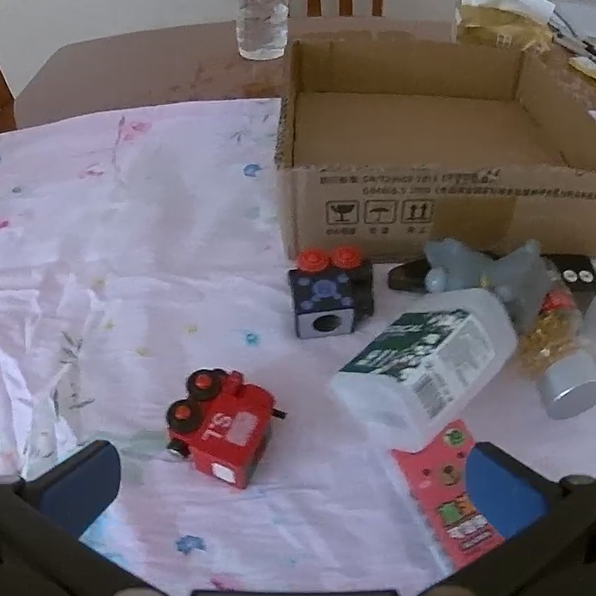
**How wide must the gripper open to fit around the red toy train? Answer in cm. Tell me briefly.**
My estimate is 4.8 centimeters.

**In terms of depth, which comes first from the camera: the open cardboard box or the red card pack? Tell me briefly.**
The red card pack, I think.

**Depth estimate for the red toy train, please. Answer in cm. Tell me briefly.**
The red toy train sits about 24.2 centimeters away.

